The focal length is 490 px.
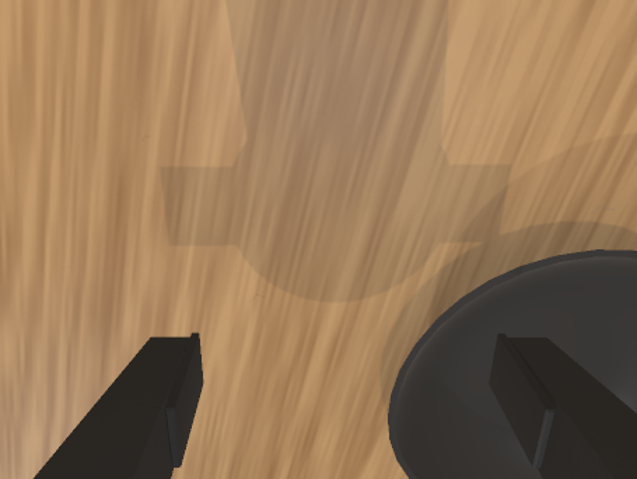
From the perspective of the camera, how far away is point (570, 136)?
0.19 m

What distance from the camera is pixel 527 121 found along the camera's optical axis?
0.597 feet

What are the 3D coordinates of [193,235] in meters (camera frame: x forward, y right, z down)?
(0.193, -0.049, -0.001)

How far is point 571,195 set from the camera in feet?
0.65

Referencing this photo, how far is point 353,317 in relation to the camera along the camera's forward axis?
0.22 m

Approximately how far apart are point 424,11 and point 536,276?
0.11m

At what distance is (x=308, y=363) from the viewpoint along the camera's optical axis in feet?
0.74

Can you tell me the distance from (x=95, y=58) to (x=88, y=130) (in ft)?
0.08

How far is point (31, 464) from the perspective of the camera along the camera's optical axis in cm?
24.1

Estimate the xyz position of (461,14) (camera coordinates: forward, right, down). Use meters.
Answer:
(0.164, 0.048, -0.075)

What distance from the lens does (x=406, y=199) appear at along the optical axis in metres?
0.19

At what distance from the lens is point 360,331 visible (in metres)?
0.22

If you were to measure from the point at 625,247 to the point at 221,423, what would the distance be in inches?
7.70

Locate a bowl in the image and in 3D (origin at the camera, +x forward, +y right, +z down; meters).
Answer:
(598, 321), at (0.221, 0.122, 0.036)
